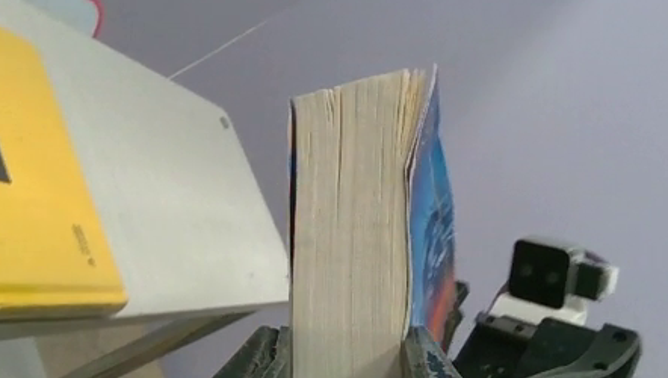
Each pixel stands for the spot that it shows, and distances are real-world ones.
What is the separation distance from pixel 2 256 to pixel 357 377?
0.604ft

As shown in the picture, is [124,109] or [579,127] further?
[579,127]

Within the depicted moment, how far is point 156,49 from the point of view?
3.206 ft

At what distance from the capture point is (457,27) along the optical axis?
0.93 m

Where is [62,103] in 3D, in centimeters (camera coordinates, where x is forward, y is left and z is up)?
(38.1, 15.2, 4.8)

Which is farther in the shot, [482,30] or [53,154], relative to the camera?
[482,30]

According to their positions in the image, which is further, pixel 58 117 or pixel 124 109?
pixel 124 109

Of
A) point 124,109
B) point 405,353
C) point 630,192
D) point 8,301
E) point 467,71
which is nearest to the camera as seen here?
point 405,353

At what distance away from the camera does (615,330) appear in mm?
356

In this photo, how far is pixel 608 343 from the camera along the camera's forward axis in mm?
346

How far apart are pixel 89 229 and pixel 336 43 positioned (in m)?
0.72

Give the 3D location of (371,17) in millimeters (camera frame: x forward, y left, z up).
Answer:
(973, -56, 252)

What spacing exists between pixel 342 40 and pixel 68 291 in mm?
758

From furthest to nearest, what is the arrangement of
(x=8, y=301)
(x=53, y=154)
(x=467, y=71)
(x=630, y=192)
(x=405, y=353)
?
(x=467, y=71) > (x=630, y=192) > (x=53, y=154) > (x=8, y=301) > (x=405, y=353)

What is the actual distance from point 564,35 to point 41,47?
692mm

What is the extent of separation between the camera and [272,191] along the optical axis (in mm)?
981

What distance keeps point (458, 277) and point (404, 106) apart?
0.75 m

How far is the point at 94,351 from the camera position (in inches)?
33.48

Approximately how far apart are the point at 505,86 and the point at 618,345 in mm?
594

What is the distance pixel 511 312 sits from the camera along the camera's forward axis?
0.41m

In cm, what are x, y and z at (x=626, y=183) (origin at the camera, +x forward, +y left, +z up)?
(81.3, -37.8, 0.7)

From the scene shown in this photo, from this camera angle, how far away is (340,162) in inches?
5.73

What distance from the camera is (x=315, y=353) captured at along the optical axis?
0.427 feet
